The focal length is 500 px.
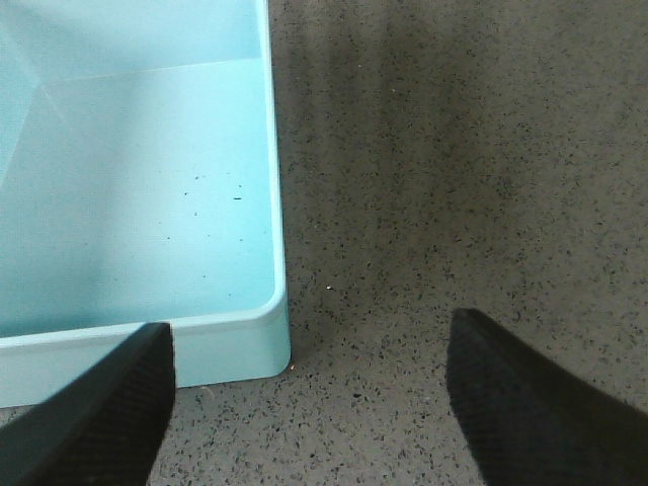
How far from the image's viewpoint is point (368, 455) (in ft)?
0.864

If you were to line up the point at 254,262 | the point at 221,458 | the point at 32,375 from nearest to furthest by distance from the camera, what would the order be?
the point at 32,375 → the point at 221,458 → the point at 254,262

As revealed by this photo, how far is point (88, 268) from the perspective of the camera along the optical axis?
13.30 inches

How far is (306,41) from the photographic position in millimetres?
472

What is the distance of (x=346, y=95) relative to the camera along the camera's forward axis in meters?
0.425

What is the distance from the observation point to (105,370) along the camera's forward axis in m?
0.088

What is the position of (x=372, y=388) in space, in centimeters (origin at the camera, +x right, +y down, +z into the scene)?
(2.7, 9.5, 28.3)

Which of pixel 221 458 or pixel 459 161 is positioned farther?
pixel 459 161

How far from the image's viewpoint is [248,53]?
45.1 cm

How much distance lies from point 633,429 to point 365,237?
10.81 inches

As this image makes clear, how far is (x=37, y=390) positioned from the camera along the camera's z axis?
0.260 m

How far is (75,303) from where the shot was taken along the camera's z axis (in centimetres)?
32.4

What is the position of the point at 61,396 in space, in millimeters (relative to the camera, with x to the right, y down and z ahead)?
(-42, 28, 80)

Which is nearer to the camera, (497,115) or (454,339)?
(454,339)

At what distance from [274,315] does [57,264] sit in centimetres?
20.7

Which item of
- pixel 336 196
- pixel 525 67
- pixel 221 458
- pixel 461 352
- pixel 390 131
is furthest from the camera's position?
pixel 525 67

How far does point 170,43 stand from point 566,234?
0.354m

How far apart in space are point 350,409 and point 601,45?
38.0 centimetres

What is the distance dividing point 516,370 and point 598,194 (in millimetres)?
312

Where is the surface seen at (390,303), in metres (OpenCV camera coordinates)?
(0.041, 0.052, 0.312)

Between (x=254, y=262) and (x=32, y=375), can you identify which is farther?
(x=254, y=262)

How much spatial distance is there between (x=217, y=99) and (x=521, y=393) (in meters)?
0.390

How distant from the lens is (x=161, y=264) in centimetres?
33.6
